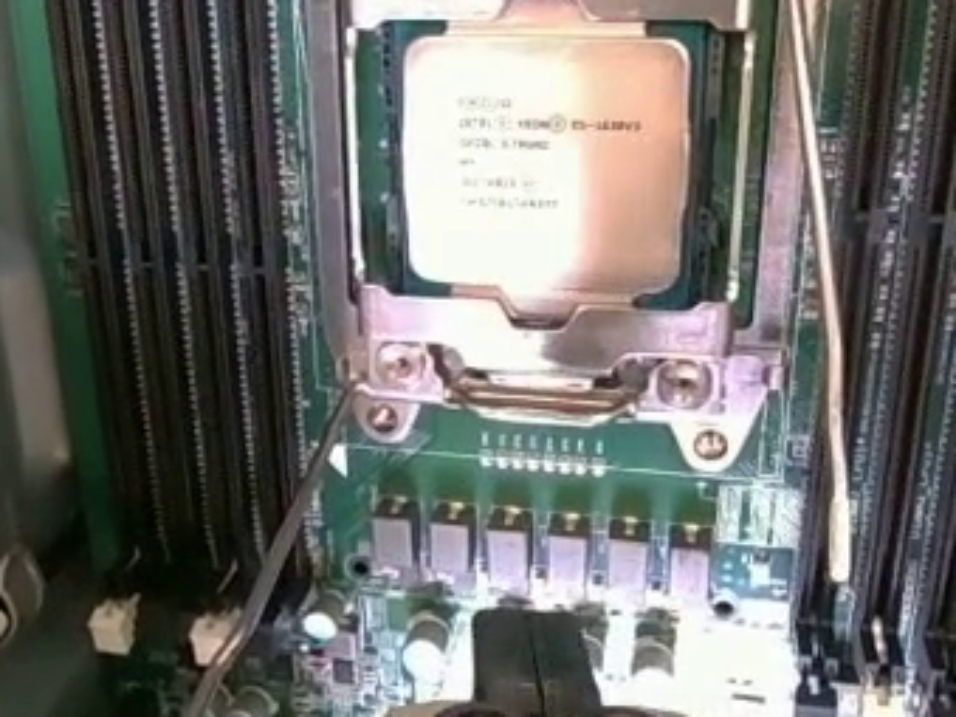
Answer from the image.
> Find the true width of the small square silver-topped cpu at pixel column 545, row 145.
4.3 centimetres.
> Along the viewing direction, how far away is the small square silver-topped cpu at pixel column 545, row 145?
16.7 centimetres.
